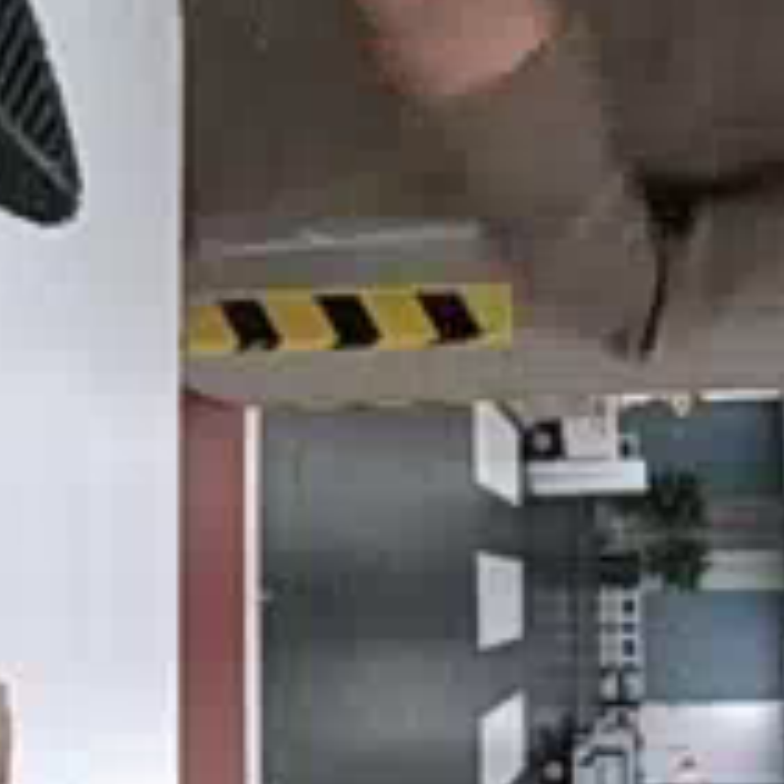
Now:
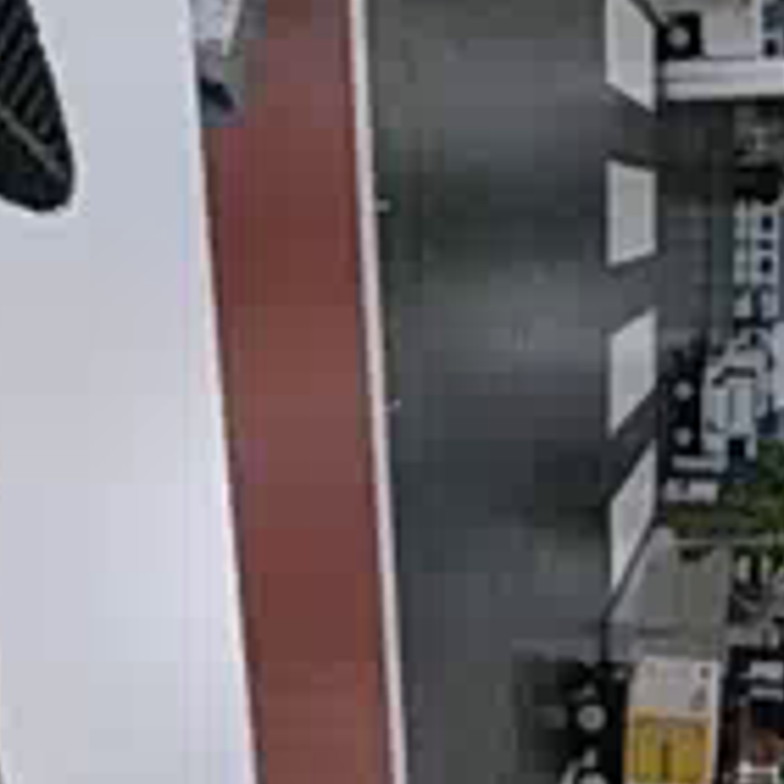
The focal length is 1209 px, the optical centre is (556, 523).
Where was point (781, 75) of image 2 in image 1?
[635, 473]
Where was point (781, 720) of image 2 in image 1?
out of view
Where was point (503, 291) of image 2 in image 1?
[377, 676]
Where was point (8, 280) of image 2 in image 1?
[43, 690]
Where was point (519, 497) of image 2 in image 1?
out of view
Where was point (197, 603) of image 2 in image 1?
out of view
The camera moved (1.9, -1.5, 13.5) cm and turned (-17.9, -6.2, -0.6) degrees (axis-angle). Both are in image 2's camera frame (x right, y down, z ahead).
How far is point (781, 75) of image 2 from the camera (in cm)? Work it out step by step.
In image 1: (635, 473)
Lens distortion: small
Without the rotation = (635, 473) rotated by (17.9, 6.2, 0.6) degrees = (781, 74)
Parallax in y = 74 - 75 = -1 px, too small to triangulate
Depth: about 854.4 cm
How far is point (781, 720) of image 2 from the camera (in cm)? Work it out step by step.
In image 1: out of view, so can't triangulate
Depth: about 1322.3 cm
